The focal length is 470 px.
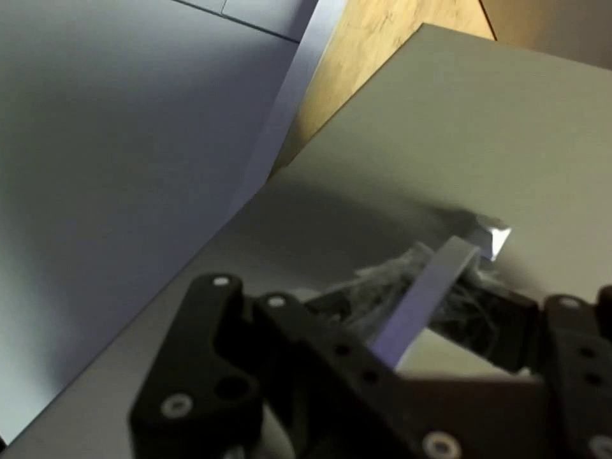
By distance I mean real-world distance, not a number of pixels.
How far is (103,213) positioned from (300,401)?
0.45m

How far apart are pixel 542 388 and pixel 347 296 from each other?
5.4 centimetres

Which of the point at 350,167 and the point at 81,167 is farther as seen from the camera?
the point at 81,167

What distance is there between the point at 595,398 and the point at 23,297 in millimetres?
589

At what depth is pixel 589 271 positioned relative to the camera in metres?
0.17

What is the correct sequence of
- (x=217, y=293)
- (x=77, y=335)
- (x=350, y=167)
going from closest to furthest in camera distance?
(x=217, y=293) → (x=350, y=167) → (x=77, y=335)

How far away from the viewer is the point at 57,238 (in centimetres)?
51.9

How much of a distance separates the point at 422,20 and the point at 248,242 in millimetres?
403

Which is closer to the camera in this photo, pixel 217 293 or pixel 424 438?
pixel 424 438

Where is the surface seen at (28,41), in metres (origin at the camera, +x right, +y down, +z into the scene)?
(-0.329, -0.224, 0.561)

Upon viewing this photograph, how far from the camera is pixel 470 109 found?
0.754 ft

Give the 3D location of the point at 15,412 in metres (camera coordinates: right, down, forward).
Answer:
(-0.321, 0.202, 0.522)

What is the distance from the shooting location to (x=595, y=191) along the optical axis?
7.63 inches

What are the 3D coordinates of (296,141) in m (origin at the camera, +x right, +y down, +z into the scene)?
(-0.008, -0.078, 0.411)

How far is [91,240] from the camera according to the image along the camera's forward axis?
497 millimetres

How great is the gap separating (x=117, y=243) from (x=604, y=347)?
467mm

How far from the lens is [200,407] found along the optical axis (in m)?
0.08

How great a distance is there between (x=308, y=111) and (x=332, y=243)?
241 millimetres

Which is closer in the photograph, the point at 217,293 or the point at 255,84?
the point at 217,293

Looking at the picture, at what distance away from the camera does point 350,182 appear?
0.21 meters

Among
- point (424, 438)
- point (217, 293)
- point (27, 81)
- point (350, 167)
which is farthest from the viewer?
point (27, 81)

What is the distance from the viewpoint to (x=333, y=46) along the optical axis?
0.40 m

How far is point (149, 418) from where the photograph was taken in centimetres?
7.8
